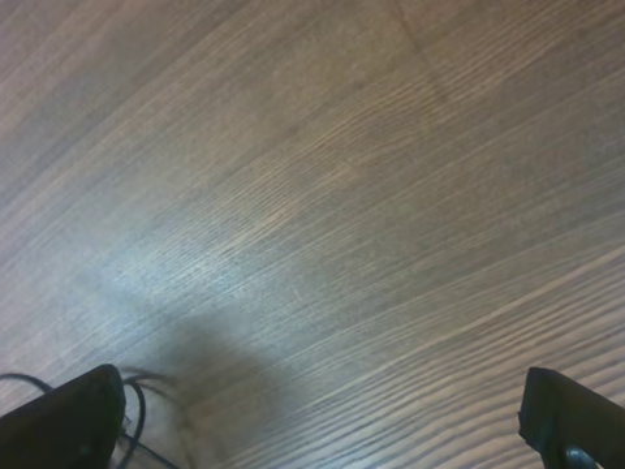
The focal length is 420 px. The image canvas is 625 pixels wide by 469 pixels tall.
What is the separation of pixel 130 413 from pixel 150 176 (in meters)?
0.191

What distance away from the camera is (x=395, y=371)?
0.914 feet

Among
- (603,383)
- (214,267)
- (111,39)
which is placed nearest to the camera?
(603,383)

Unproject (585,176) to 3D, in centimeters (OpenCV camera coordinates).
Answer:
(16.0, -3.4, 24.0)

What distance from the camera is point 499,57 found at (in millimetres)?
253

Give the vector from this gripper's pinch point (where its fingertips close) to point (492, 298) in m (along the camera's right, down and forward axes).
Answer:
(0.109, 0.006, 0.163)

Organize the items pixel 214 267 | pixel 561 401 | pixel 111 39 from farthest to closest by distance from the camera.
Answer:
1. pixel 111 39
2. pixel 214 267
3. pixel 561 401

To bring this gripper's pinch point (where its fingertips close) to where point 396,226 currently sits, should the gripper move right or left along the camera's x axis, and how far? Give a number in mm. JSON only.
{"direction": "right", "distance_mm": 52}

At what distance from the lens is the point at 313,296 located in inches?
11.59

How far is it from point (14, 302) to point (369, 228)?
324 mm

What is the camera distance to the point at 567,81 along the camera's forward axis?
242 millimetres

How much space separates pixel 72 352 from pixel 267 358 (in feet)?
0.589

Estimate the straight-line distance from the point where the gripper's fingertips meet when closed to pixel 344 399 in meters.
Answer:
0.211

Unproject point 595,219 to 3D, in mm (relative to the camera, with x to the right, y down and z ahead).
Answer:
(166, -9, 239)

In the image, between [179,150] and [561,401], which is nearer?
[561,401]

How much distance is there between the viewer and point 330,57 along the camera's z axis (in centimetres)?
28.6

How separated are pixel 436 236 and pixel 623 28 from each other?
159 millimetres

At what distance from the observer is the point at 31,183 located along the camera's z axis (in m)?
0.371

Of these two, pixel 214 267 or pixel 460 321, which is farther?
pixel 214 267

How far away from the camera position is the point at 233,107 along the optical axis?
1.015 feet

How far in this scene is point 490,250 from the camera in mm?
258

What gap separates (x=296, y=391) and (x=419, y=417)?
87mm

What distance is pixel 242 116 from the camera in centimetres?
30.7

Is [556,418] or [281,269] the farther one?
[281,269]

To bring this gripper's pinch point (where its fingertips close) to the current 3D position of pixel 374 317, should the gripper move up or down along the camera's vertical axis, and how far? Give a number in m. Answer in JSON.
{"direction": "down", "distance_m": 0.021}

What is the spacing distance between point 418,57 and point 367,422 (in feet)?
0.800

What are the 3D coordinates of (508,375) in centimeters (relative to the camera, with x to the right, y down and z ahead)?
(12.2, 8.8, 25.7)
